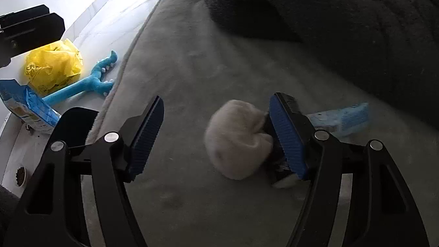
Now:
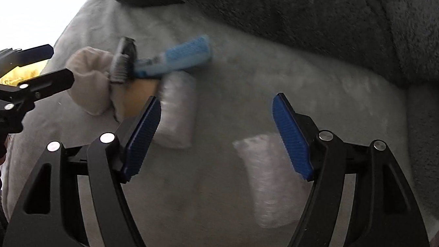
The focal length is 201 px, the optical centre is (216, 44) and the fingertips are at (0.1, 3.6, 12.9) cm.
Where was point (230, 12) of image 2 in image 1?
[358, 71]
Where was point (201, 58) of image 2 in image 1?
[363, 126]
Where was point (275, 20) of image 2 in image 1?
[391, 84]
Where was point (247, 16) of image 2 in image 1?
[371, 77]
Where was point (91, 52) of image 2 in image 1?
[247, 110]
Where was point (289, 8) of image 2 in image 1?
[406, 77]
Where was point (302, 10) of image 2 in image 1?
[414, 79]
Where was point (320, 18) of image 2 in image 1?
[423, 87]
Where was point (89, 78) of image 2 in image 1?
[257, 149]
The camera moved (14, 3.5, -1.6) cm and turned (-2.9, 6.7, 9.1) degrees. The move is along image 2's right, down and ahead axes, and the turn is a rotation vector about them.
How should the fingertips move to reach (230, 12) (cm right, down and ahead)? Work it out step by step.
Match in image 1: (358, 71)
Lens distortion: too large to triangulate
Estimated depth ~ 24.3 cm
Right of the camera = (x - centre x) * depth / focal length = (230 - 216) * 24.3 / 201 = 1.7 cm
Down from the camera = (y - centre y) * depth / focal length = (12 - 44) * 24.3 / 201 = -3.9 cm
From the fingertips = (right, down, depth) - fingertips = (1.7, -3.9, 24.3) - (0.1, 3.6, 12.9) = (1.6, -7.5, 11.4) cm
If I closed now, would that point be between the fingertips? no
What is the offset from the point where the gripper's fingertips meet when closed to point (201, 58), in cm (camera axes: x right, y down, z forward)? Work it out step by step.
Match in image 1: (363, 126)
Lens distortion: too large to triangulate
Estimated depth ~ 16.9 cm
Right of the camera = (x - centre x) * depth / focal length = (201 - 216) * 16.9 / 201 = -1.3 cm
Down from the camera = (y - centre y) * depth / focal length = (58 - 44) * 16.9 / 201 = 1.2 cm
From the fingertips = (right, down, depth) - fingertips = (-1.3, 1.2, 16.9) - (0.1, 3.6, 12.9) = (-1.4, -2.4, 4.0) cm
If I closed now, would that point be between the fingertips? no
